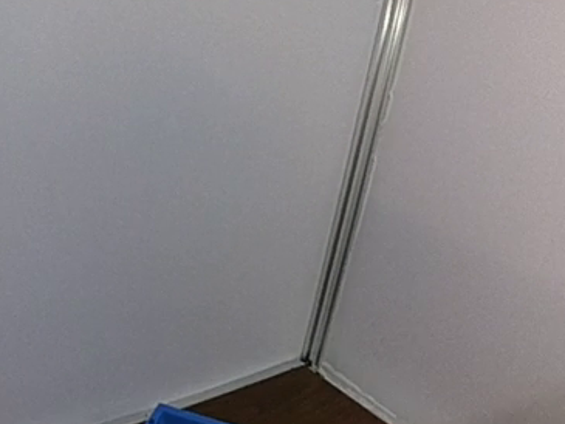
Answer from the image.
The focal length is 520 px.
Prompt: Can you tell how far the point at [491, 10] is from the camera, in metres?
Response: Depth: 0.70 metres.

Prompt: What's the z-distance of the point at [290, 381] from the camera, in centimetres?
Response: Its depth is about 87 centimetres.

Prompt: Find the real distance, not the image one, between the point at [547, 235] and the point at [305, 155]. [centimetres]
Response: roughly 38 centimetres

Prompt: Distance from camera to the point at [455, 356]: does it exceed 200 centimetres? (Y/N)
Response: N

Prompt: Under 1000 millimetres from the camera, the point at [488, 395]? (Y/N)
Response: Y

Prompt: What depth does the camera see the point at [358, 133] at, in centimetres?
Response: Maybe 86 centimetres.

